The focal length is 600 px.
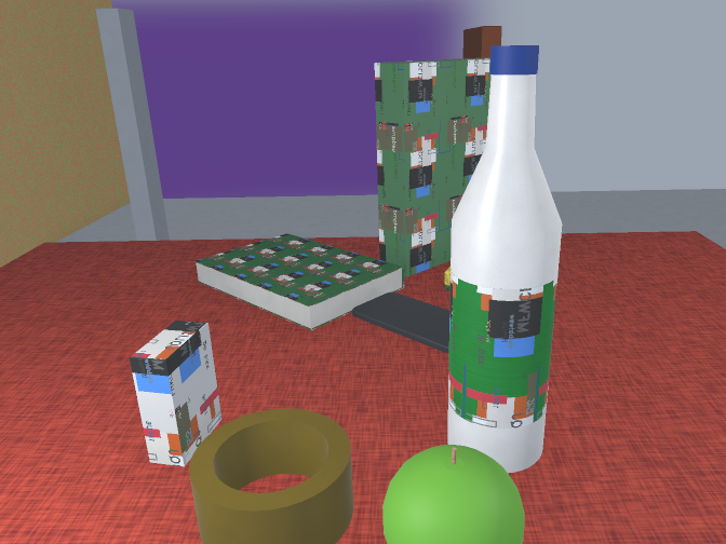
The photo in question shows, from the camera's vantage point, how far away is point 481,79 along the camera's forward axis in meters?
0.829

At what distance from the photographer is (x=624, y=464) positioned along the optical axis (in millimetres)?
447

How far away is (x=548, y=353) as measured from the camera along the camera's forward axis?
42.6 cm

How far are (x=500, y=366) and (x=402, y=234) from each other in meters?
0.415

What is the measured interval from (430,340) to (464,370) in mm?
202

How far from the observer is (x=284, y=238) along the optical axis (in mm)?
917

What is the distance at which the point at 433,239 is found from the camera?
2.774 feet

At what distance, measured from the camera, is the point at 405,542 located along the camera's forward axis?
327 mm

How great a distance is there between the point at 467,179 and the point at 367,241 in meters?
0.207

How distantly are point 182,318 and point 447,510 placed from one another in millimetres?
491

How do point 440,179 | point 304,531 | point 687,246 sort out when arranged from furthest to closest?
point 687,246 > point 440,179 > point 304,531

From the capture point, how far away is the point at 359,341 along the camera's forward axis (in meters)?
0.655

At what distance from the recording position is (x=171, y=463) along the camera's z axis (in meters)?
0.472

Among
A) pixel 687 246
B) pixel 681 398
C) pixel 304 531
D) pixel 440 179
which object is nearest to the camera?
pixel 304 531

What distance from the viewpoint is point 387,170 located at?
79.9 centimetres

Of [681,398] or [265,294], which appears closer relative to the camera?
[681,398]

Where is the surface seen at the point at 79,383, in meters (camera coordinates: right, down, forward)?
(-0.275, 0.109, 0.596)

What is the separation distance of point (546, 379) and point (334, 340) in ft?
0.919

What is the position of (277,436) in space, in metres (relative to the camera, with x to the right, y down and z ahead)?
(-0.063, 0.122, 0.445)

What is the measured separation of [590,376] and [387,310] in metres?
0.243

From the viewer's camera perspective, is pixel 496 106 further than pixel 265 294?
No

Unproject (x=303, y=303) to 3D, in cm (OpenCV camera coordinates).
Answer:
(-6.8, 3.6, 68.1)
